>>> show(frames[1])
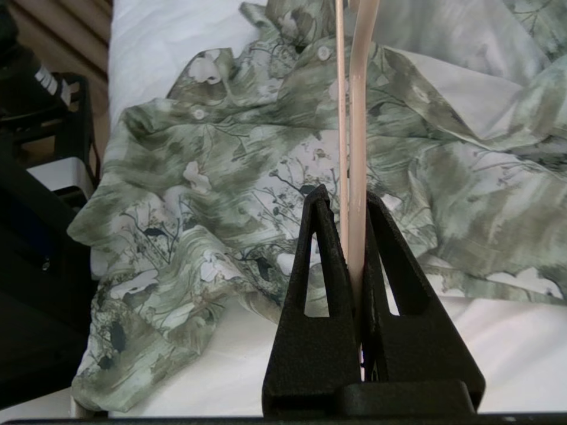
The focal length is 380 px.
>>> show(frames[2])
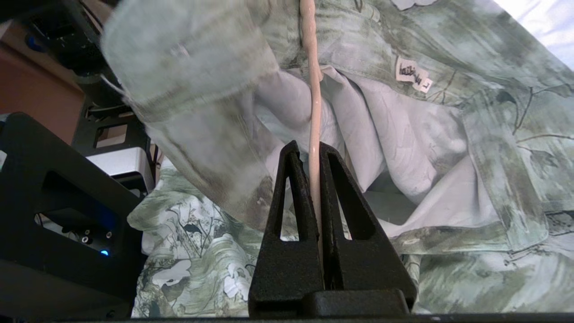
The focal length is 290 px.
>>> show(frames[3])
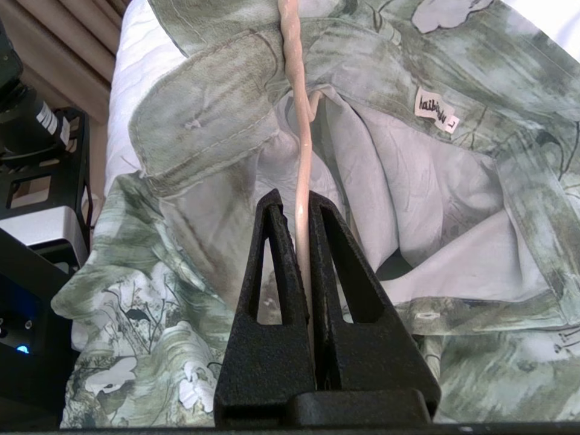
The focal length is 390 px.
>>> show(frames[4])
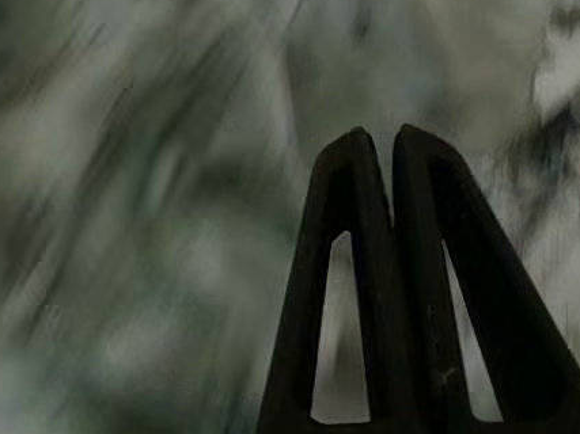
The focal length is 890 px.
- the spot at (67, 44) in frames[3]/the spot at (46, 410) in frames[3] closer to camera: The spot at (46, 410) in frames[3].
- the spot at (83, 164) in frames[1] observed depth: 55.4 centimeters.
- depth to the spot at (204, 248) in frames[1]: 34.1 centimeters.
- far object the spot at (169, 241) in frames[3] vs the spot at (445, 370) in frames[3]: The spot at (169, 241) in frames[3].
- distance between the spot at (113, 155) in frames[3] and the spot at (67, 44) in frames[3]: 107.0 centimeters.
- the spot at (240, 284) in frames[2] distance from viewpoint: 28.0 centimeters.
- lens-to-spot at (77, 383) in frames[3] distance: 34.8 centimeters.
